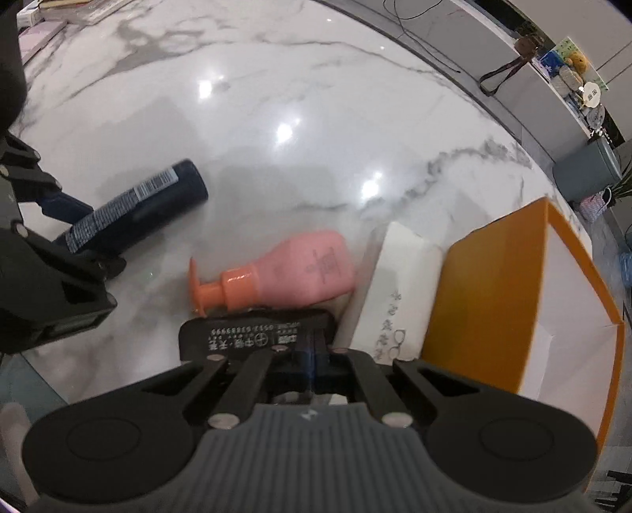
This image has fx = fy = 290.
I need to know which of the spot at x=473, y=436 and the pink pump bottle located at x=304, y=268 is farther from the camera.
pink pump bottle located at x=304, y=268
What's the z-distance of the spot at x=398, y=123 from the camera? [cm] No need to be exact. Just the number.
29
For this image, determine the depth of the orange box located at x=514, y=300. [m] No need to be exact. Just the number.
0.14
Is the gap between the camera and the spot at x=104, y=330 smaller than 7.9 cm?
Nope.
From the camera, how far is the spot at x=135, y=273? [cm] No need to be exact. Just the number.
18
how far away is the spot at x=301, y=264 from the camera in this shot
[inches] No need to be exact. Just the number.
7
